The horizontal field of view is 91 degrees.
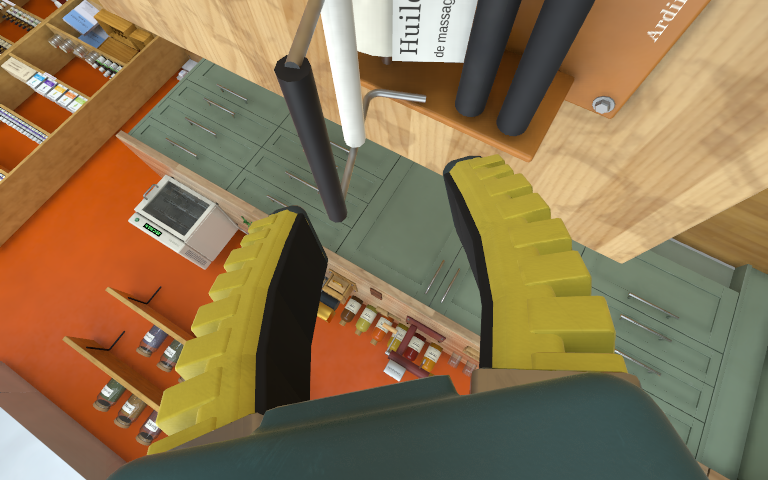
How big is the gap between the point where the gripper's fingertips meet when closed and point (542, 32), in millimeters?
157

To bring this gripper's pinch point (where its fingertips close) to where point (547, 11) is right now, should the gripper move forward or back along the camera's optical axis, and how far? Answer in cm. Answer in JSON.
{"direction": "forward", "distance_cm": 5.9}

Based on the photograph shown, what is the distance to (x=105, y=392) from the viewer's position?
185.4 centimetres

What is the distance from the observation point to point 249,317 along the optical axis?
0.305 feet

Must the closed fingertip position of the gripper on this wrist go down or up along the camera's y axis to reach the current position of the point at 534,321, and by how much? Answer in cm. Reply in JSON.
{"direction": "down", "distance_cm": 2.1}

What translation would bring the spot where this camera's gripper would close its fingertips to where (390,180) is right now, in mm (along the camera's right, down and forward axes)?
(32, -277, 1654)

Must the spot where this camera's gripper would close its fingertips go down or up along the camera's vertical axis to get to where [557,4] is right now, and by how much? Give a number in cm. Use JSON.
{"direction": "up", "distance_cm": 11.4}

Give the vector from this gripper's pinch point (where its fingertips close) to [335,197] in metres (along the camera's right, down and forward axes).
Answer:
(-0.028, -0.019, 0.088)

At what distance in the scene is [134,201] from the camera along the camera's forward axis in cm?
243.0

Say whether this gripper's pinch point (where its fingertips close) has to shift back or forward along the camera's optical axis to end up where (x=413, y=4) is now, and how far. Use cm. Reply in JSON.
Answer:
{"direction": "forward", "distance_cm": 8.5}

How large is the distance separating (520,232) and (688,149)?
0.342m

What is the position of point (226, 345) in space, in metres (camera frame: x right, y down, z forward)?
(-0.036, 0.024, 0.086)

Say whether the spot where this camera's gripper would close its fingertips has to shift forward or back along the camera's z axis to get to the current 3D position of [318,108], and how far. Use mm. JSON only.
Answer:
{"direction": "forward", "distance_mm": 20}

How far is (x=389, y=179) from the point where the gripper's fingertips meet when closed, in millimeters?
1680

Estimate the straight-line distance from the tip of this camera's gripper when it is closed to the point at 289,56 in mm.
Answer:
71

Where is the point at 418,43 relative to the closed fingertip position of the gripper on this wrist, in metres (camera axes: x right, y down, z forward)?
(0.024, -0.125, 0.111)

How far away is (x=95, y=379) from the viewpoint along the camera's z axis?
2043 millimetres

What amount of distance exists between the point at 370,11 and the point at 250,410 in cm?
24.3

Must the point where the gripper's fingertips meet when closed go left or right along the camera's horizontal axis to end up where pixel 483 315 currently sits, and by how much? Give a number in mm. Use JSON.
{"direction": "right", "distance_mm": 21}

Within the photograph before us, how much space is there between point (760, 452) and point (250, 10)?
6.563ft
